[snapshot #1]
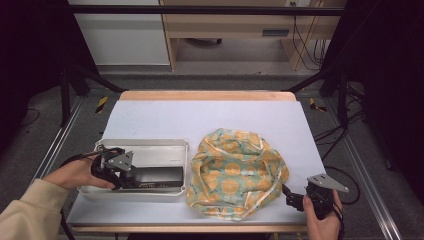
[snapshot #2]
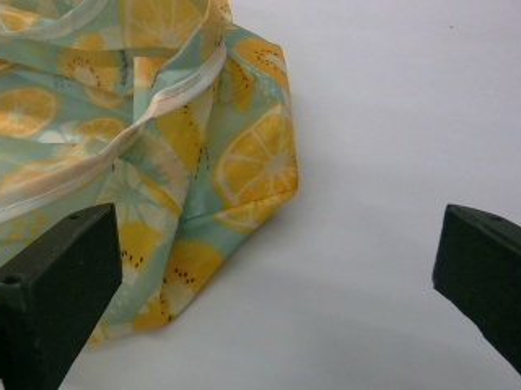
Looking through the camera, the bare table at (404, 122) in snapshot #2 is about 20.1 cm away.
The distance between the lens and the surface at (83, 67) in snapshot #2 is 19.7 cm.
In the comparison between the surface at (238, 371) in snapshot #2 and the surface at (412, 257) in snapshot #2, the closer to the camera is the surface at (238, 371) in snapshot #2.
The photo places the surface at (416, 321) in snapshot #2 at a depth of 13.7 cm.
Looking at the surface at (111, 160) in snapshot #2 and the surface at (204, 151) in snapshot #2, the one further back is the surface at (204, 151) in snapshot #2.
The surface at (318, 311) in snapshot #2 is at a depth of 13.9 cm.
